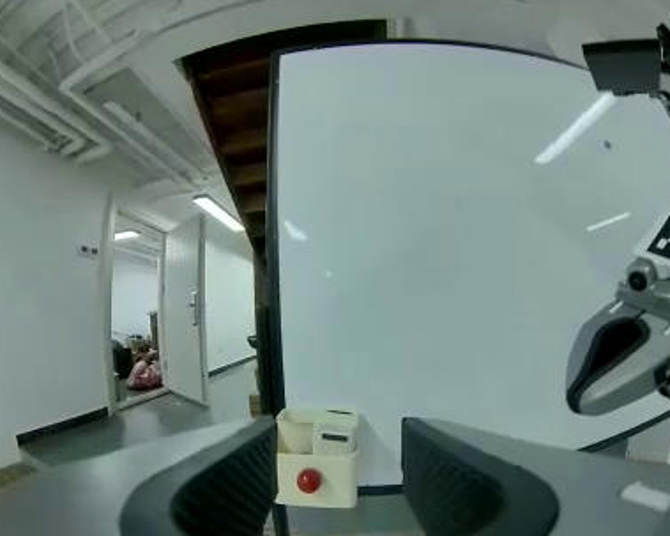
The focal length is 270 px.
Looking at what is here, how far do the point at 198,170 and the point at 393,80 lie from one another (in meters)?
2.632

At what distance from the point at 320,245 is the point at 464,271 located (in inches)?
9.43

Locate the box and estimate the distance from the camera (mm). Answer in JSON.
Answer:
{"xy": [320, 455], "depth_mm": 286}

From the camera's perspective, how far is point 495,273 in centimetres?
40.5

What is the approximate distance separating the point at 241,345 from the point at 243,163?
2665 mm

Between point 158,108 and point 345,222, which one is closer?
point 345,222

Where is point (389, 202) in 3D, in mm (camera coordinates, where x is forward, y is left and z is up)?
(440, -92, 111)

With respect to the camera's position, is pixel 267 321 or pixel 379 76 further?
pixel 379 76

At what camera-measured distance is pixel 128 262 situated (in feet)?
12.074

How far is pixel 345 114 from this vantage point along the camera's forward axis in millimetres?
479

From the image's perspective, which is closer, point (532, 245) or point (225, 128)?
point (532, 245)

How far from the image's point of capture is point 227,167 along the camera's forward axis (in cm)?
198.7

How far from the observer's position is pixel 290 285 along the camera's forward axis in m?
0.430

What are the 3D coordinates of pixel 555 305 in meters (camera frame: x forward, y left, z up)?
(0.385, -0.389, -0.058)

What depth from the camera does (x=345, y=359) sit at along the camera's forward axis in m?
0.402

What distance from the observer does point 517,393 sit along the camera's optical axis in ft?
1.200

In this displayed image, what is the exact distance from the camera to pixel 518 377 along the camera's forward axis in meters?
0.370

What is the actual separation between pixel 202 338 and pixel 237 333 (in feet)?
4.019
